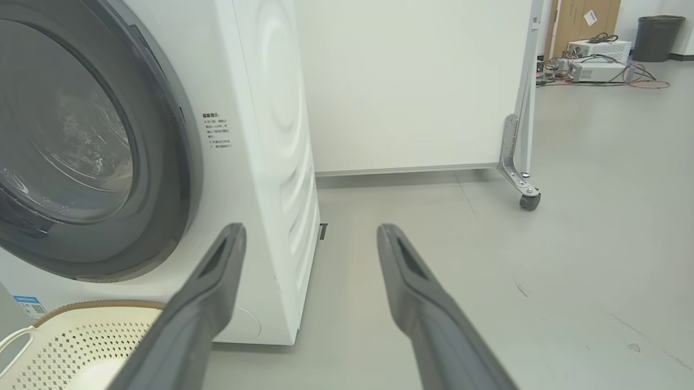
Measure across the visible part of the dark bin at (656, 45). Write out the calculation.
Physical size ≈ 29.5 cm
Edge pixels: (654, 62), (662, 15)
Size in the image = √((662 - 654)² + (62 - 15)²) = 48 px
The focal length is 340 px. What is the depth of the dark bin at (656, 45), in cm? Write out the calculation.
Distance = focal length × physical size / size in the image = 340 × 29.5 / 48 = 209.0 cm
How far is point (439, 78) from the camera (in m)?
0.937
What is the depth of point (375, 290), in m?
0.781
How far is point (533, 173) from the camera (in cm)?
114.3
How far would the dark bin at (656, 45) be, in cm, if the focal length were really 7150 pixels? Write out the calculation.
Distance = focal length × physical size / size in the image = 7150 × 29.5 / 48 = 4394.3 cm
